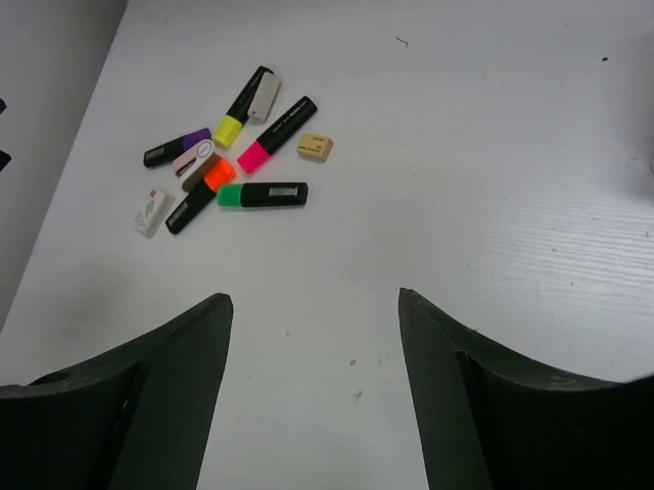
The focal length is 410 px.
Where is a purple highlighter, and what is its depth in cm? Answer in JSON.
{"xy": [167, 152], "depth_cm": 50.1}
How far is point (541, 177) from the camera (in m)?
0.325
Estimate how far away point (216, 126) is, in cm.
49.8
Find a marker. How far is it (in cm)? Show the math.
Location: (271, 140)
Edge pixels: (242, 167), (312, 101)
Size in pixels = √((312 - 242)² + (167 - 101)²) = 96 px
Physical size ≈ 10.3 cm
Distance from the camera = focal length · physical size / size in pixels = 410 · 10.3 / 96 = 44.0 cm
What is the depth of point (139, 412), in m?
0.078
